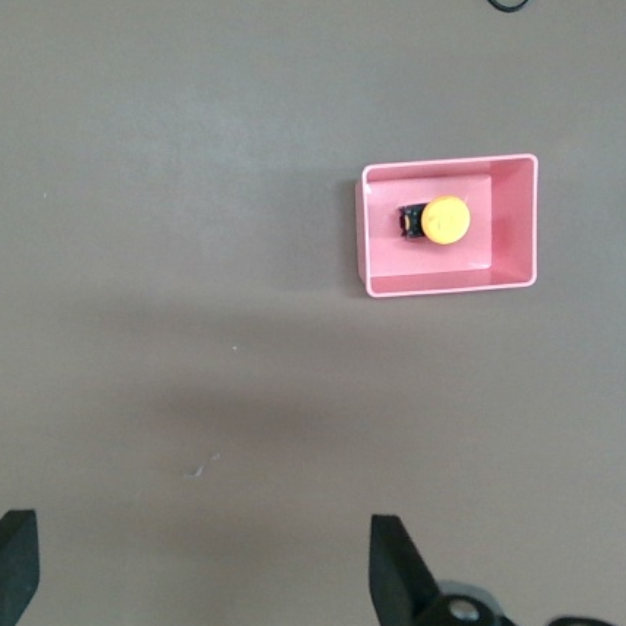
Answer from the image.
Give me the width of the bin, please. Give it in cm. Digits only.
15.1
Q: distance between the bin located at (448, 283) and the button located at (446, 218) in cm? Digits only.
7.2
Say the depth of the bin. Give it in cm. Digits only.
50.4
